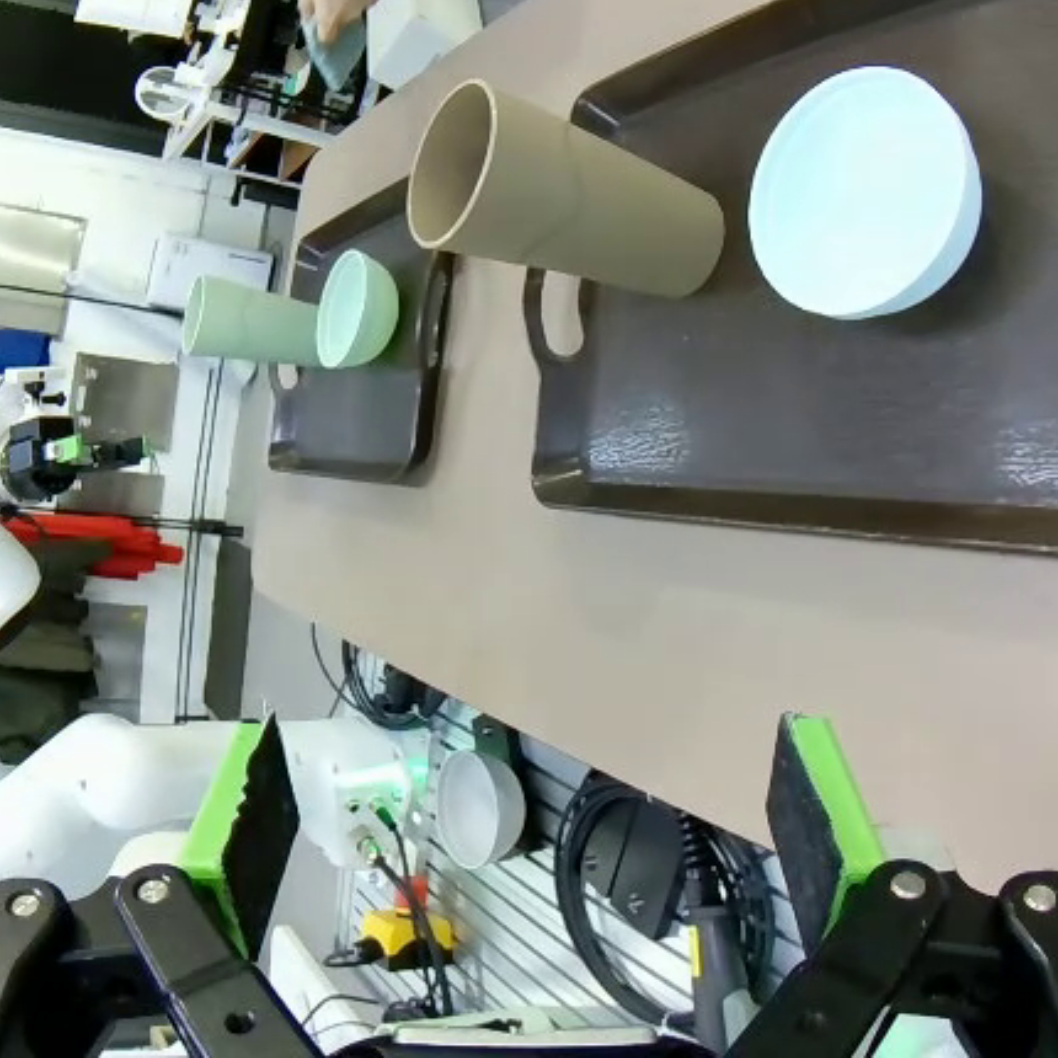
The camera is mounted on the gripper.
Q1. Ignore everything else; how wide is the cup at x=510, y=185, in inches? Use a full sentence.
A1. The true width of the cup at x=510, y=185 is 2.8 in.

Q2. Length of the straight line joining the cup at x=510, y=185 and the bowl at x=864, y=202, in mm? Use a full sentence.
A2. distance from the cup at x=510, y=185 to the bowl at x=864, y=202 is roughly 157 mm

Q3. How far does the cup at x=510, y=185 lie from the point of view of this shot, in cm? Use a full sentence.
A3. In camera coordinates, the cup at x=510, y=185 has a depth of 39.1 cm.

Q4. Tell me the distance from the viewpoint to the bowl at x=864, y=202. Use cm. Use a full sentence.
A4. Relative to the camera, the bowl at x=864, y=202 sits at a depth of 34.5 cm.

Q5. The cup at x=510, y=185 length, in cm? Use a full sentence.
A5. At full length, the cup at x=510, y=185 measures close to 17.2 cm.

